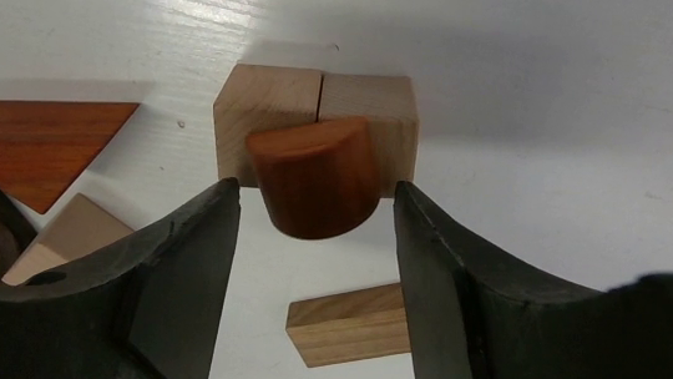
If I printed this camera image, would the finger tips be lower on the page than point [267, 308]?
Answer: No.
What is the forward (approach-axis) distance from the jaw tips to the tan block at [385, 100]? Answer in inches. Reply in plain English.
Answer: Measured along the approach axis, the fingertips are short of the tan block at [385, 100] by 0.8 in.
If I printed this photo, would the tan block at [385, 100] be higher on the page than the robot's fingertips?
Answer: Yes.
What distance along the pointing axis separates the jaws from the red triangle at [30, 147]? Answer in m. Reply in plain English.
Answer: The fingertips would come level with the red triangle at [30, 147] after a forward move of 0.012 m.
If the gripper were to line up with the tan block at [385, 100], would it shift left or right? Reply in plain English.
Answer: To reach the tan block at [385, 100], the hand has to go right.
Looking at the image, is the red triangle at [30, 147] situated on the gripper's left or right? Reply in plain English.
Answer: Horizontally, the red triangle at [30, 147] is offset from the gripper to the left.
